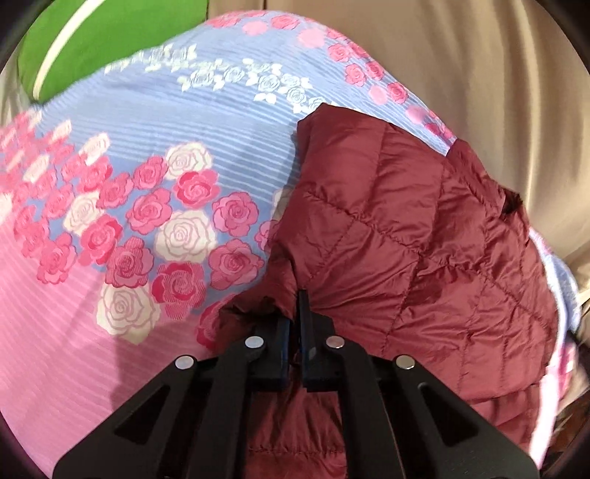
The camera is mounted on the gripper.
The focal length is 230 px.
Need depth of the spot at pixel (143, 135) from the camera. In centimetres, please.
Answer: about 14.6 cm
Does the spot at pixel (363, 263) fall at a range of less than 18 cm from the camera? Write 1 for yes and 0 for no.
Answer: 1
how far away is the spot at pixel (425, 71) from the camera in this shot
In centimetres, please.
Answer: about 21.9 cm
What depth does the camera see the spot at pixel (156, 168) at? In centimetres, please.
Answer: about 13.8 cm
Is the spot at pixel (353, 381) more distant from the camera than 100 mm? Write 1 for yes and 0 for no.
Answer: 0
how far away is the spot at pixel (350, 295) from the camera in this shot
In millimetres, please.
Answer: about 118 mm
